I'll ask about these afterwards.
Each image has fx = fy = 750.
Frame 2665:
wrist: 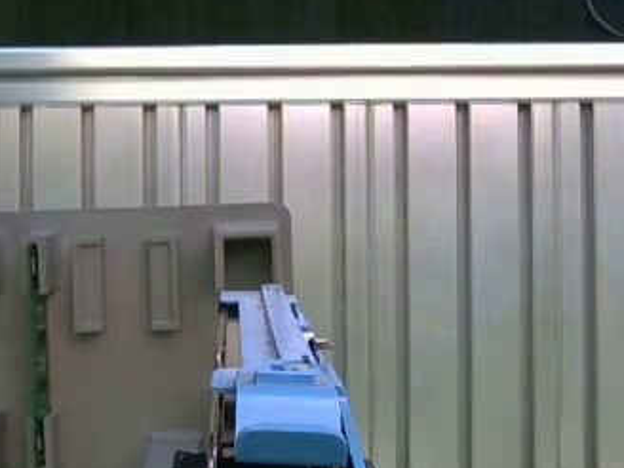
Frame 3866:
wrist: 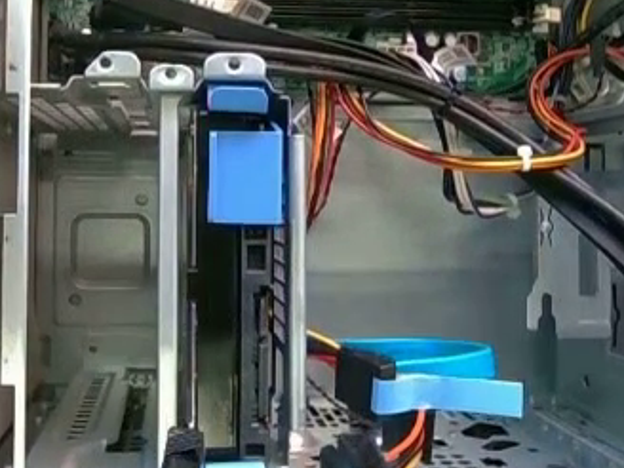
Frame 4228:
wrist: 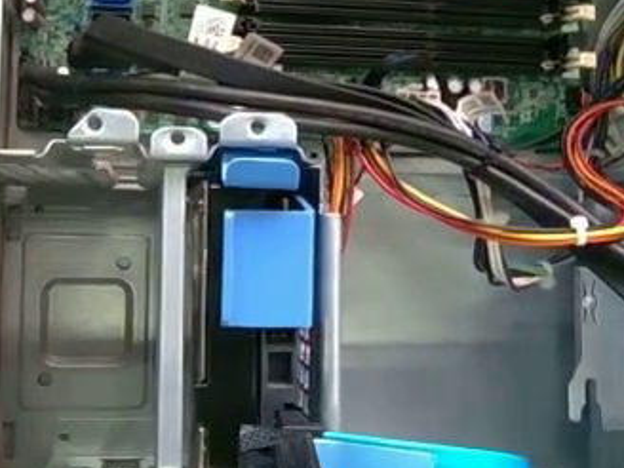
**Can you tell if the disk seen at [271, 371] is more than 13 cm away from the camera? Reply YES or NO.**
YES

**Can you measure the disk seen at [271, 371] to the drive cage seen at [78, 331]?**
16 cm

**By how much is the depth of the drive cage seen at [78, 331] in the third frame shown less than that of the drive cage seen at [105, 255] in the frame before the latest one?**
5 cm

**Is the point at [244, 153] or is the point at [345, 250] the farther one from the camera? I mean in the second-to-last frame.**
The point at [345, 250]

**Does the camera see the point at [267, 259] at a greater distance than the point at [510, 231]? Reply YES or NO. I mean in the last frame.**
NO

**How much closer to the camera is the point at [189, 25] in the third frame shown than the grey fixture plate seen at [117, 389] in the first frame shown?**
17 cm

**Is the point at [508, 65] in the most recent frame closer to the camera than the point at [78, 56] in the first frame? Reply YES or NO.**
YES

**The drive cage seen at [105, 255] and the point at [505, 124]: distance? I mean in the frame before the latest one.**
19 cm

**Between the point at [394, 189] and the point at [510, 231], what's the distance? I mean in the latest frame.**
4 cm

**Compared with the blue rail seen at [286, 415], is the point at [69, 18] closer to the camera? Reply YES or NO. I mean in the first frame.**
NO

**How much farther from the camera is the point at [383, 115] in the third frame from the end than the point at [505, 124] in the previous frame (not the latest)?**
18 cm

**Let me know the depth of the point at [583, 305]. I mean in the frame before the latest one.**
34 cm

